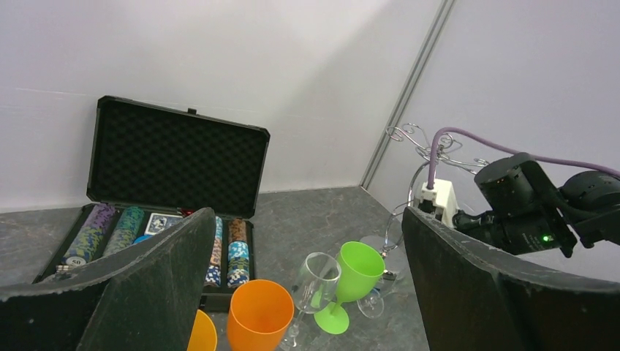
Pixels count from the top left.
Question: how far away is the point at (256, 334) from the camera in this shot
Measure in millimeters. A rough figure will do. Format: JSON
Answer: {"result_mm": 372}

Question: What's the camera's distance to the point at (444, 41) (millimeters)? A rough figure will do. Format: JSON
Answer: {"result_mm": 950}

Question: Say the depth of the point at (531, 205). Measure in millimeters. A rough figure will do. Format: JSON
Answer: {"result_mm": 360}

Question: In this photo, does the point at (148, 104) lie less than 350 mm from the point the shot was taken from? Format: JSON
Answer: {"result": false}

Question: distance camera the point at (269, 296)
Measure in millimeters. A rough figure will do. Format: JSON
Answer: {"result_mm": 448}

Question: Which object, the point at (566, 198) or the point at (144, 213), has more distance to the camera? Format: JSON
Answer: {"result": "point at (144, 213)"}

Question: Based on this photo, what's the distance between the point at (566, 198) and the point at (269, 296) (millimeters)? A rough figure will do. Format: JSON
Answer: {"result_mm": 395}

